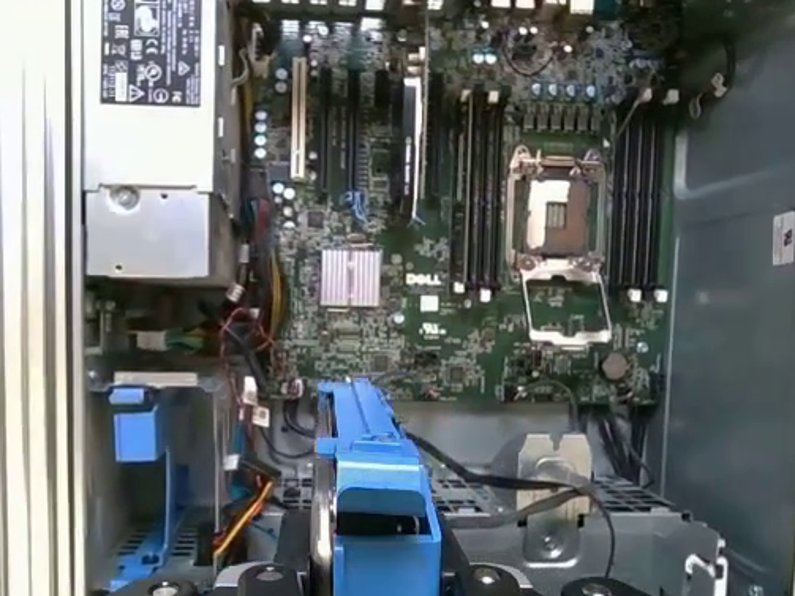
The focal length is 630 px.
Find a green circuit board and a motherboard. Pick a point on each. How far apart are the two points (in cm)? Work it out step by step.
Green circuit board: pixel (460, 347), depth ≈ 48.1 cm
Motherboard: pixel (467, 169), depth ≈ 46.4 cm
Difference in the image plane ≈ 13.1 cm
Depth difference = 48.1 − 46.4 = 1.7 cm
Distance = √(difference in the image plane² + depth difference²) = √(13.1² + 1.7²) = 13.2 cm
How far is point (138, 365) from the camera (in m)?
0.38
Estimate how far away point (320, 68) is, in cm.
45.3
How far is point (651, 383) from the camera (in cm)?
48.8
